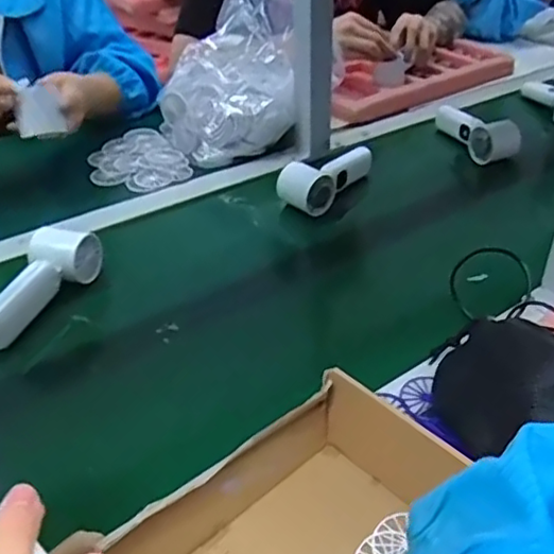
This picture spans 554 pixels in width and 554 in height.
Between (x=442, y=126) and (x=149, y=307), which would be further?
(x=442, y=126)

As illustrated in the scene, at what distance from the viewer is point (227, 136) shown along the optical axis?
0.915 meters

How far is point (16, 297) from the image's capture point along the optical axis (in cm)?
63.8

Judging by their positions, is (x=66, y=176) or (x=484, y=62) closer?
(x=66, y=176)

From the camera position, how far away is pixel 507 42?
1.448 m

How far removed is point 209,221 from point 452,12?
2.496ft

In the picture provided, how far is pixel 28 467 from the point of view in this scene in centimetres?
82.0

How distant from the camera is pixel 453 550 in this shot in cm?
28.4

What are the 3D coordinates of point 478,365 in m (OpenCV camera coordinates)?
(0.166, 0.073, 0.512)

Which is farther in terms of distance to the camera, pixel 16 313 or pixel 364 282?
pixel 364 282

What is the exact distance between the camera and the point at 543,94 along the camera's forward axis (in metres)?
1.089

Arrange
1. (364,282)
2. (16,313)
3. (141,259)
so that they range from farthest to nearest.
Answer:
(364,282) → (141,259) → (16,313)

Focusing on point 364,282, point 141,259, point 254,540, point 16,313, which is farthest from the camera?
point 364,282

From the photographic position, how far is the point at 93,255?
70.9cm

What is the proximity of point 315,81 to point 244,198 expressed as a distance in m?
0.199

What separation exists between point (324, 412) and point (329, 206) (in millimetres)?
402

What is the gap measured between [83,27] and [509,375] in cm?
89.9

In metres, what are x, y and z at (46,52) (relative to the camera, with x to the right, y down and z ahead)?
(-0.346, -0.337, 1.024)

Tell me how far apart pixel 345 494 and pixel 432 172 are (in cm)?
66.7

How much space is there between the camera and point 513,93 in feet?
3.730

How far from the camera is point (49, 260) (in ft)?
2.215

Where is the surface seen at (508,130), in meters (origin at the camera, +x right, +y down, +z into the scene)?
(0.327, -0.207, 0.890)

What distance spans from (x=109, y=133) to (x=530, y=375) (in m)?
0.764
